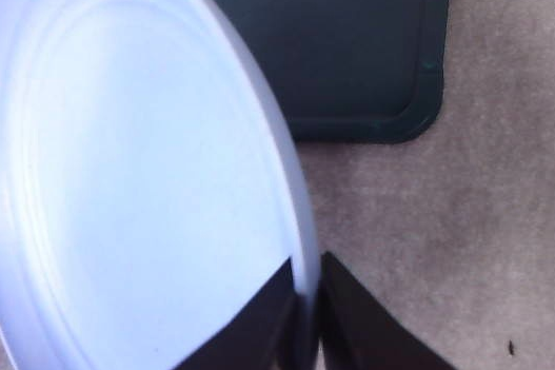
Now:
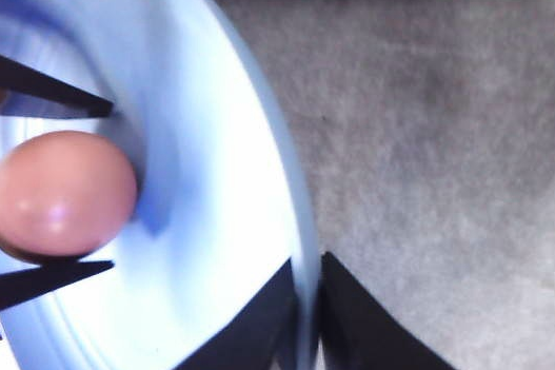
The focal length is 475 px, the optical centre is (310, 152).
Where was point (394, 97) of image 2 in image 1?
hidden
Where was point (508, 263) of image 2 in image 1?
hidden
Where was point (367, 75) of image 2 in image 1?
hidden
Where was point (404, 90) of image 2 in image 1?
hidden
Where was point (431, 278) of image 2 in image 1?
hidden
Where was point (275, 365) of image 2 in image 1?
on the gripper
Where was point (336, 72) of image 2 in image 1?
hidden
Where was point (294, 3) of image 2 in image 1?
hidden
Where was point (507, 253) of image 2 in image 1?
hidden
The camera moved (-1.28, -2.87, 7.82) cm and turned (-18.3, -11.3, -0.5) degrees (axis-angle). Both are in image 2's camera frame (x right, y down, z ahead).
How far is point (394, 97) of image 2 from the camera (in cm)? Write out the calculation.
Same point in image 1: hidden, so can't triangulate
Depth ~ 19.7 cm
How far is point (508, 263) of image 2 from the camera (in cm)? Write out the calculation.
Same point in image 1: hidden, so can't triangulate
Depth ~ 17.1 cm
